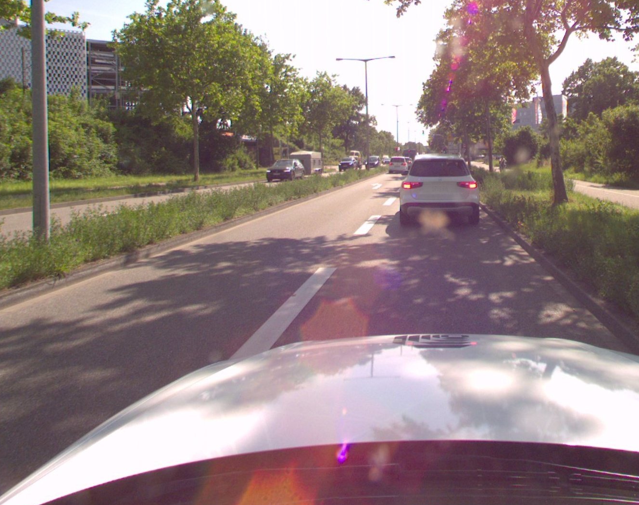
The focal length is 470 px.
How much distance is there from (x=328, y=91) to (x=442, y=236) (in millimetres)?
53302

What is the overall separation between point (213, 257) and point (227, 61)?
873 inches

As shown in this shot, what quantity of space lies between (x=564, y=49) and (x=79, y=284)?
1256 cm

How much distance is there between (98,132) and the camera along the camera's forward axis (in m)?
42.7

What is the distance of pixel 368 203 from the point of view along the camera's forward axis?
1573cm

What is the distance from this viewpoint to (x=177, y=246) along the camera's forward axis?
911cm

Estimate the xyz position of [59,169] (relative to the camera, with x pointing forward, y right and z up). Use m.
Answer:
(34.60, -16.48, 5.69)

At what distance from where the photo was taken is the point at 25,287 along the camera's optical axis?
20.4ft

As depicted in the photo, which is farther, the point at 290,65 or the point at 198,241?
the point at 290,65

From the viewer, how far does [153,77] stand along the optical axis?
28533 mm

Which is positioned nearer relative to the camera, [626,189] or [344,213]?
[344,213]

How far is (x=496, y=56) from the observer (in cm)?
1545

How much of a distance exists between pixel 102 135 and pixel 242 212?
3565 cm

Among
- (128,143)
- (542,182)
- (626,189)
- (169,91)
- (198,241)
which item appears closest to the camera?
(198,241)

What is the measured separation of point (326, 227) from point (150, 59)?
1947 centimetres

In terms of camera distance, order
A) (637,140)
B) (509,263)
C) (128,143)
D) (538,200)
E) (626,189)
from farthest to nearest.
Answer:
1. (128,143)
2. (637,140)
3. (626,189)
4. (538,200)
5. (509,263)

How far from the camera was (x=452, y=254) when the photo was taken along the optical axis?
23.7 feet

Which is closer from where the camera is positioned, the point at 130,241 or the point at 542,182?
the point at 130,241

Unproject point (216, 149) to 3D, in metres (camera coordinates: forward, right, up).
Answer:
(54.76, -11.08, 11.48)

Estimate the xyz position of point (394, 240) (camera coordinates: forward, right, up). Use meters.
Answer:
(8.82, 1.43, 0.21)

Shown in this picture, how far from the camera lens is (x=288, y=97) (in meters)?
41.6

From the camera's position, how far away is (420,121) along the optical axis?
221 feet

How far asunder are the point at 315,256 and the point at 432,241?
220 centimetres
